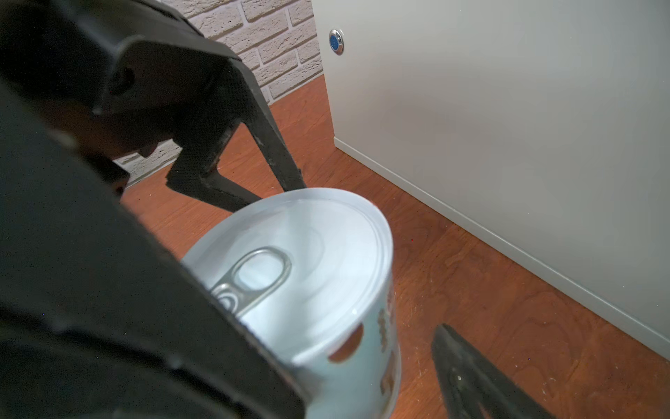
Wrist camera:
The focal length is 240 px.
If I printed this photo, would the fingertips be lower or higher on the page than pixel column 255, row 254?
The fingertips are lower in the photo.
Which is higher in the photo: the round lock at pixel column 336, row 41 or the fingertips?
The round lock at pixel column 336, row 41 is higher in the photo.
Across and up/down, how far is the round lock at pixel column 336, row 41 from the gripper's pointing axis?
The in-plane displacement from the gripper axis to the round lock at pixel column 336, row 41 amounts to 2.3cm to the right and 12.6cm up.
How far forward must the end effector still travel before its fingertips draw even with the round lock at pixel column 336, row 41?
Approximately 28.8cm.
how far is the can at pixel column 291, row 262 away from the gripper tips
I estimate 4.2cm.
